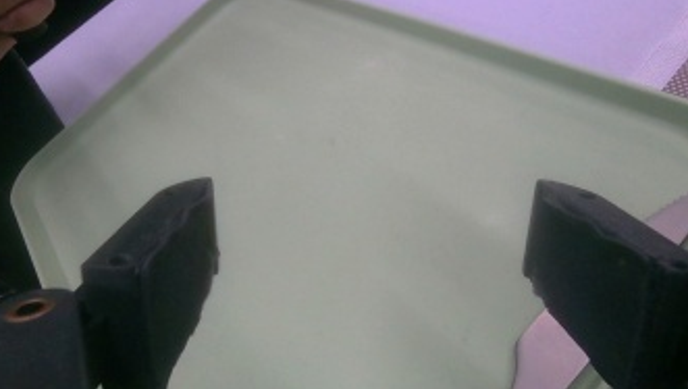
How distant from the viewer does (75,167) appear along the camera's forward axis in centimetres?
33.2

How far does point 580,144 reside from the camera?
0.201 meters

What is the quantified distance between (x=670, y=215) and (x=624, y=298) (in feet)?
0.411

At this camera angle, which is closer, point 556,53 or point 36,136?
point 556,53

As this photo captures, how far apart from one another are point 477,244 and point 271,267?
99 mm

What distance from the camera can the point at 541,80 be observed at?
0.224 metres

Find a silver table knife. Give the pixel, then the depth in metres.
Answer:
(539, 367), 0.162 metres

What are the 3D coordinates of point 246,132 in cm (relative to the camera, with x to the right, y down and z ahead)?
(-6.2, -4.0, 28.5)

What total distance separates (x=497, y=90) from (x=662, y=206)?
0.092 meters

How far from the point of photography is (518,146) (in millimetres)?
212

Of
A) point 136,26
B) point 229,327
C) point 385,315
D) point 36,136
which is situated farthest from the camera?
point 136,26

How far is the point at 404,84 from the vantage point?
0.258 meters

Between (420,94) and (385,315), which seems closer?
(385,315)

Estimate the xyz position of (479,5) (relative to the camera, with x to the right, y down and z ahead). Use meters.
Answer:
(0.083, -0.117, 0.276)

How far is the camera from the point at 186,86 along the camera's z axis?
33.6 centimetres

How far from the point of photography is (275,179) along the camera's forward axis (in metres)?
0.255

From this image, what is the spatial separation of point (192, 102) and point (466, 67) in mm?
193

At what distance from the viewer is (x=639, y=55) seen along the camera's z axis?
0.217 m
